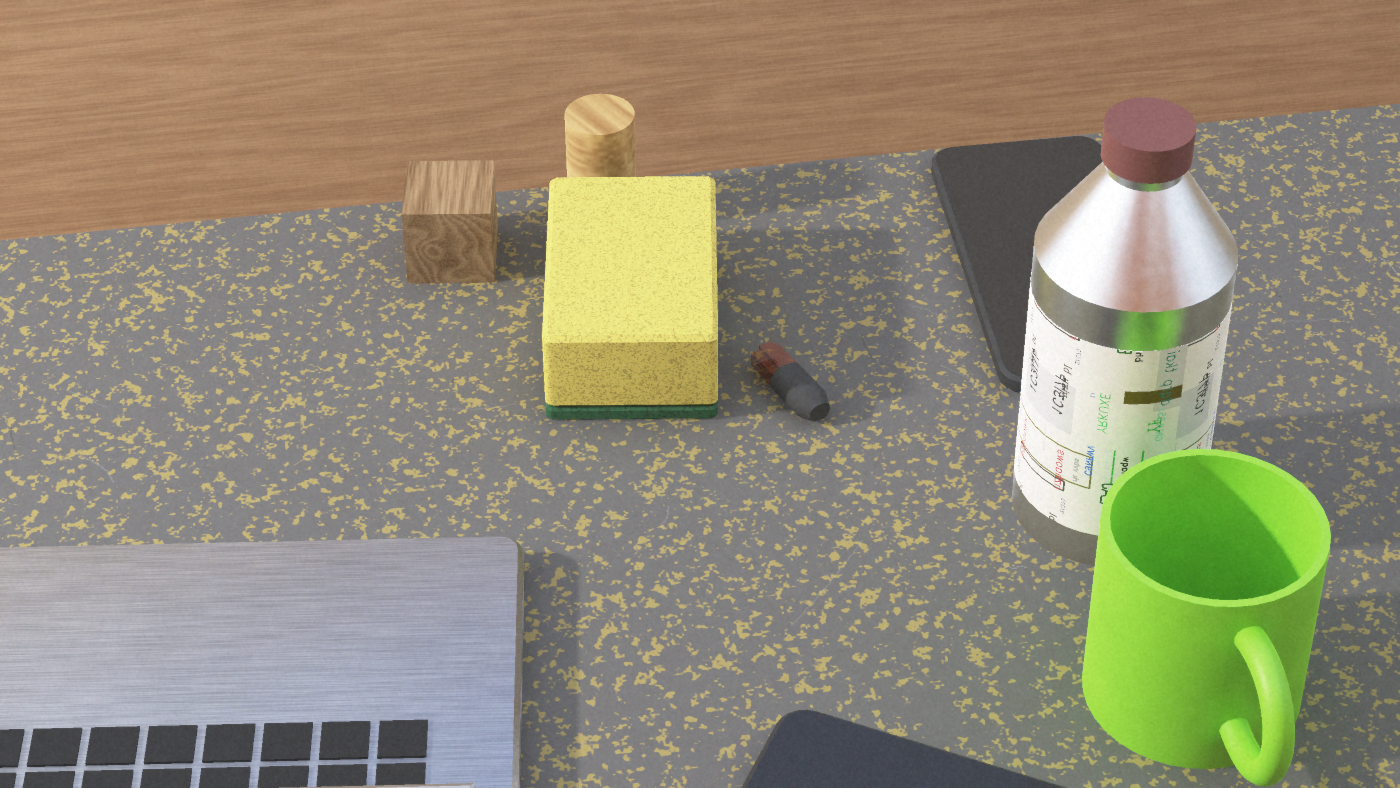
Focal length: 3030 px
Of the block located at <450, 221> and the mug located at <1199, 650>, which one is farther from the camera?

the block

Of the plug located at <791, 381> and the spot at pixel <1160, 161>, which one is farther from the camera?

the plug located at <791, 381>

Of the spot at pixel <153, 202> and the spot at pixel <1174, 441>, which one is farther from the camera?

the spot at pixel <153, 202>

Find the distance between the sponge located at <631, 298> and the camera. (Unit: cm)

112.3 centimetres

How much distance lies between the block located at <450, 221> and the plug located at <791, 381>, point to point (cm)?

15.1 centimetres

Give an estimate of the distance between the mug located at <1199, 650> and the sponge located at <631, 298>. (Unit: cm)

26.9 centimetres

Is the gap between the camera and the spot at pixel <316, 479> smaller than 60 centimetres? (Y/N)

N

